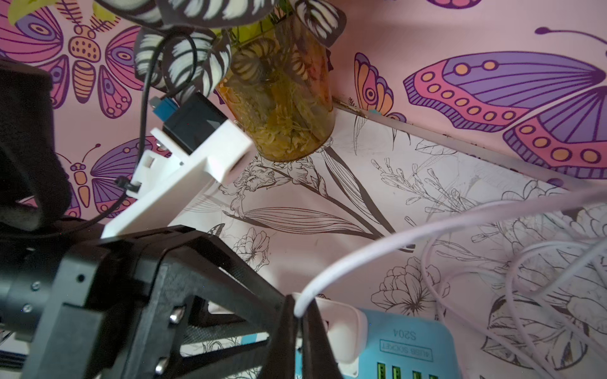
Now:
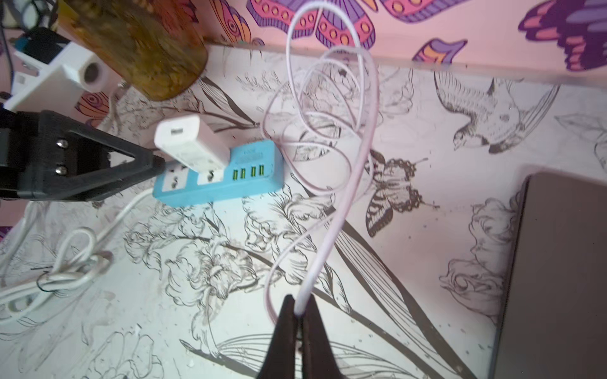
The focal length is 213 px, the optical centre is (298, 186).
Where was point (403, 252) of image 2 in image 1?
out of view
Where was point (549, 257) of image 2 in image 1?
out of view
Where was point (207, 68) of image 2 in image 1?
[333, 136]
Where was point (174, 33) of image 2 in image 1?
[315, 99]
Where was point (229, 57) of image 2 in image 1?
[363, 131]
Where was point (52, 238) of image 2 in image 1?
hidden
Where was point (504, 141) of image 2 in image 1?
out of view
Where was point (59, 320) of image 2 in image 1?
out of view
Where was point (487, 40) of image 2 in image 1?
out of view
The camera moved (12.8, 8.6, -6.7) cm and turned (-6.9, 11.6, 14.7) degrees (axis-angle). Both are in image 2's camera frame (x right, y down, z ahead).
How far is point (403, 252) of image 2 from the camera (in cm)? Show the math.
In image 1: out of view, so can't triangulate
Depth by eye ≈ 19.1 cm
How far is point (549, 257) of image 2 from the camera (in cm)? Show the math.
In image 1: out of view, so can't triangulate
Depth by eye ≈ 15.4 cm
